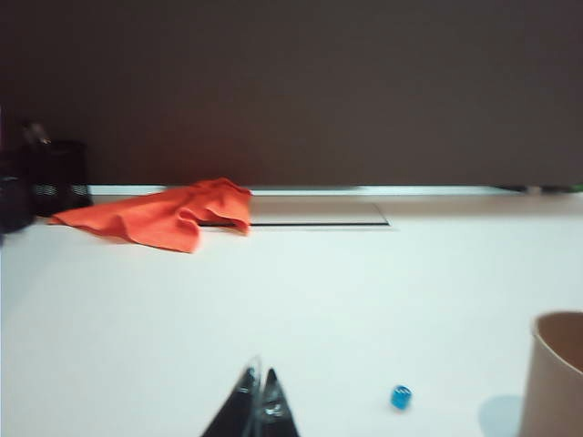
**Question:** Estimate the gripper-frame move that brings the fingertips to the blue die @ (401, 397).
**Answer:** Shift 83 millimetres to the right, 185 millimetres down and 142 millimetres forward.

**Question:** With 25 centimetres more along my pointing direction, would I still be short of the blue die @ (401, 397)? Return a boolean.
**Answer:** False

